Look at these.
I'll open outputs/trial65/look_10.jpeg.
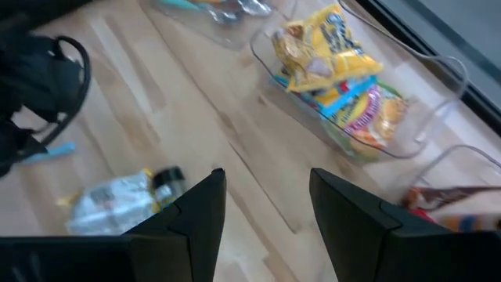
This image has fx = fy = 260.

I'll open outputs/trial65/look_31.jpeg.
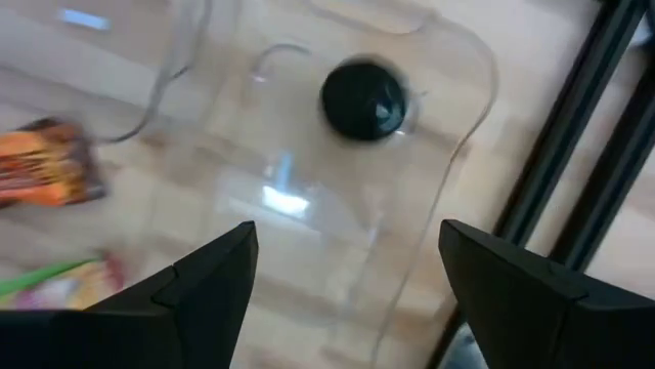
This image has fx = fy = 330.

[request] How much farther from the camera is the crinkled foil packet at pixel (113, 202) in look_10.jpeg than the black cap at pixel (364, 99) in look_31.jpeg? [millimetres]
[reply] 170
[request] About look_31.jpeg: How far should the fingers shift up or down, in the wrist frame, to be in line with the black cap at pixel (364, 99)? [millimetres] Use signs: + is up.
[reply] 36
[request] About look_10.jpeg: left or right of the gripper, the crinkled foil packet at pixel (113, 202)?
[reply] left
